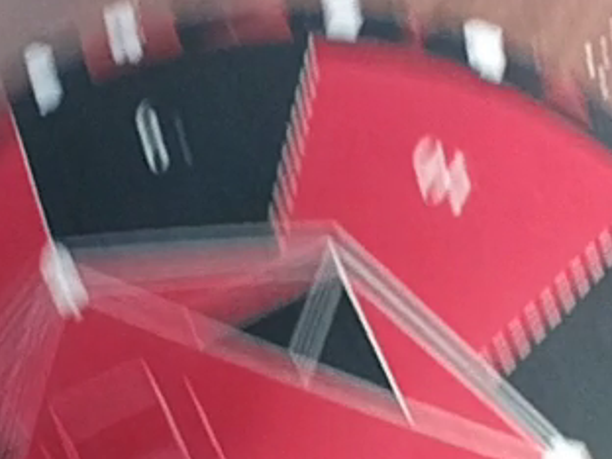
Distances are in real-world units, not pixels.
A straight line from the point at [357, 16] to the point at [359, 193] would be 7.3 cm long.
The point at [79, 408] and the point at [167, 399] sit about 3.9 cm from each other.
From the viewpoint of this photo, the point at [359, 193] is 23.7 cm away.
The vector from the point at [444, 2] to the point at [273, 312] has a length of 13.8 cm.
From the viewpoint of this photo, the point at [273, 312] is 23.4 cm away.
